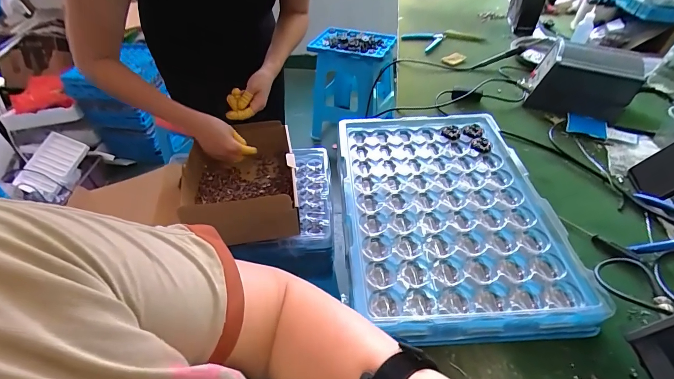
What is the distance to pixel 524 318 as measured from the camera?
35.8cm

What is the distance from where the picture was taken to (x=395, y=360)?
248 millimetres

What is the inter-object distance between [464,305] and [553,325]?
0.089 metres

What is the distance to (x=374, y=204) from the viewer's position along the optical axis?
19.17 inches

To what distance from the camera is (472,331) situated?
1.178ft

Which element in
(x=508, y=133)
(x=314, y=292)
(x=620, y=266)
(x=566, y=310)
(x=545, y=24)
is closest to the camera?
(x=314, y=292)

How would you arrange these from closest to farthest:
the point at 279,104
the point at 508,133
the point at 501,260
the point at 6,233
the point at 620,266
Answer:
the point at 6,233, the point at 501,260, the point at 620,266, the point at 508,133, the point at 279,104

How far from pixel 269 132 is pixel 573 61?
2.079 ft

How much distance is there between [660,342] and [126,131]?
2.095 m

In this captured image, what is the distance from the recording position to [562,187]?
0.541m

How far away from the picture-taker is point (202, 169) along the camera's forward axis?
2.589 feet

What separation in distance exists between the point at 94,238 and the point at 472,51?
0.997 metres

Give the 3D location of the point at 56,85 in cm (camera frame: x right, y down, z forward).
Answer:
(-145.6, -53.9, 177.5)

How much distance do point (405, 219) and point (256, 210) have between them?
252mm

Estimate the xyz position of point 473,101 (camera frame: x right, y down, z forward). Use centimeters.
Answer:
(29.4, -18.9, 73.6)

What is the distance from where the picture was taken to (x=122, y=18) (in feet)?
2.096

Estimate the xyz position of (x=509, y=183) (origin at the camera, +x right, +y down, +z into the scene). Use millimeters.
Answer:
(258, -9, 509)

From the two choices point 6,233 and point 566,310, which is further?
point 566,310

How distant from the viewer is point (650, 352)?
0.307 metres

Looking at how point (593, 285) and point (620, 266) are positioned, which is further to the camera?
point (620, 266)

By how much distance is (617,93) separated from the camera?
637 mm

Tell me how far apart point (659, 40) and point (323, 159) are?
2.928 feet

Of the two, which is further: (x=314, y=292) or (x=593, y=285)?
(x=593, y=285)
